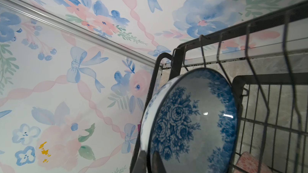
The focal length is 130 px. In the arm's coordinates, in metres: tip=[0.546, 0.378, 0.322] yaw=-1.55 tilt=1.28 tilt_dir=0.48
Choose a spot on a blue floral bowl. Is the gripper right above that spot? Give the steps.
Blue floral bowl: at (190, 128)
Spot straight below the gripper: (225, 163)
Error right in the image ≈ -0.006 m
Error up in the image ≈ 0.030 m
Image right, in the arm's axes = (cos(yaw), sin(yaw)) = (cos(-1.55), sin(-1.55)) = (0.021, -1.000)
Image up, in the arm's axes = (-sin(yaw), cos(yaw)) = (1.000, 0.021)
Move = error right × image right + error up × image up = -0.006 × (0.021, -1.000) + 0.030 × (1.000, 0.021) = (0.030, 0.007) m
New position = tip + move = (0.546, 0.378) + (0.030, 0.007) = (0.576, 0.385) m
Length of the move = √(0.030² + 0.007²) = 0.031 m
Lined up (within 0.02 m)? 0.031 ≥ 0.02, so no
